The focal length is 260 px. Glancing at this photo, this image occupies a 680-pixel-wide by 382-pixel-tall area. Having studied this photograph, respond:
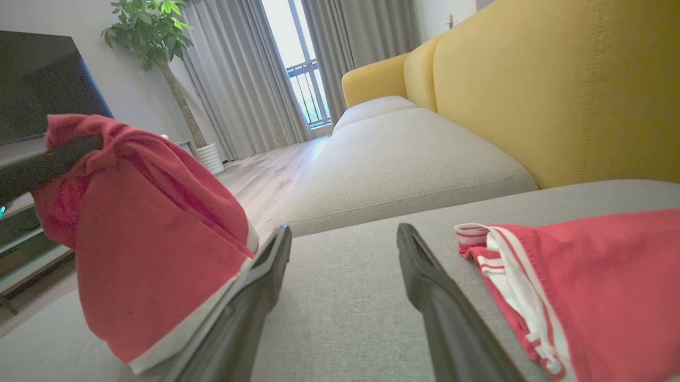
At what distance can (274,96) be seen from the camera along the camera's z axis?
3529mm

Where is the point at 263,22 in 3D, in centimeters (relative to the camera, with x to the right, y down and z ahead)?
(-94.6, -235.1, 316.9)

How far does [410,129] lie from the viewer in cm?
89.4

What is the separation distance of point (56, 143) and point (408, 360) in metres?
0.278

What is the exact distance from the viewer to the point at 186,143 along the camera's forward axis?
2.792 metres

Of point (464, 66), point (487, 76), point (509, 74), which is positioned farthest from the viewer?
point (464, 66)

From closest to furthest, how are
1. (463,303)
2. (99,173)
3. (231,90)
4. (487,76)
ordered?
(463,303) < (99,173) < (487,76) < (231,90)

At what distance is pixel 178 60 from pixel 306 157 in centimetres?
227.0

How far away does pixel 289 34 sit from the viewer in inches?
131.23

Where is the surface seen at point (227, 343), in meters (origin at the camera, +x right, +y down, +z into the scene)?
(-0.027, 0.032, 0.063)

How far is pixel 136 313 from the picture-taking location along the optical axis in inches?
8.00

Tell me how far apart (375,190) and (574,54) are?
0.390 meters

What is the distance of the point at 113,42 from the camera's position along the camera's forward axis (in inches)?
98.05

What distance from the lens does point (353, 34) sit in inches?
122.53

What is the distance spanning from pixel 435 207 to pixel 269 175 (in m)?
2.178

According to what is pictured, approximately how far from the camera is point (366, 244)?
0.334m

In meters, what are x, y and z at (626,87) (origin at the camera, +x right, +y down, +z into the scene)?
(0.421, -0.184, 0.359)

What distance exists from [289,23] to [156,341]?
157.58 inches

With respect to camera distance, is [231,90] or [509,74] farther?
[231,90]

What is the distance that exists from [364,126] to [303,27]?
2.889 m

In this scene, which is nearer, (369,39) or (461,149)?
(461,149)

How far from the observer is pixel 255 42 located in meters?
3.270

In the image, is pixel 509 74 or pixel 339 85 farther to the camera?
pixel 339 85
